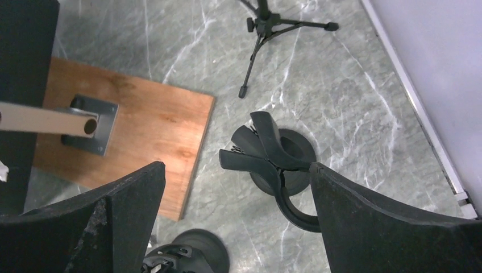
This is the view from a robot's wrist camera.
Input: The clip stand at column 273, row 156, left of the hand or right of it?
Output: right
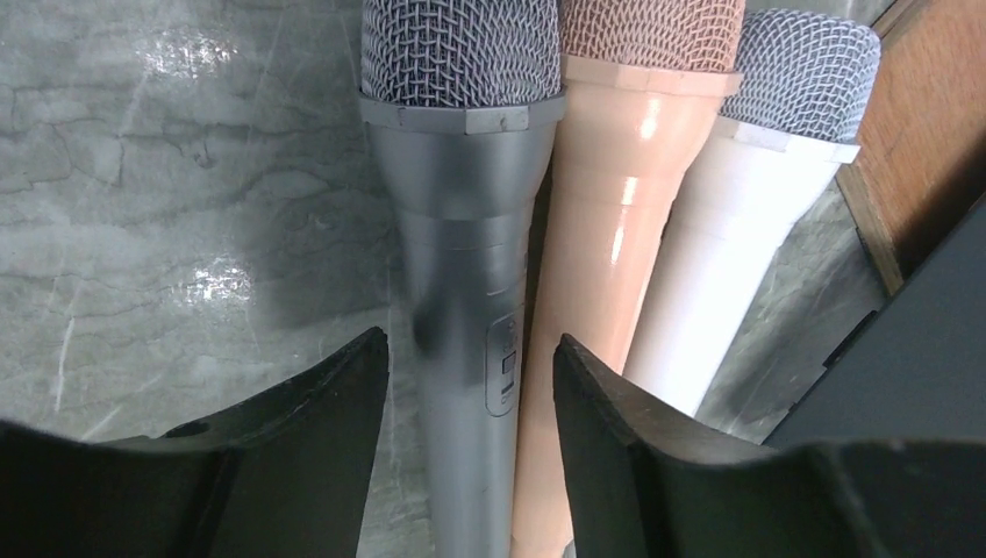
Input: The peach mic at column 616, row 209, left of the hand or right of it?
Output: right
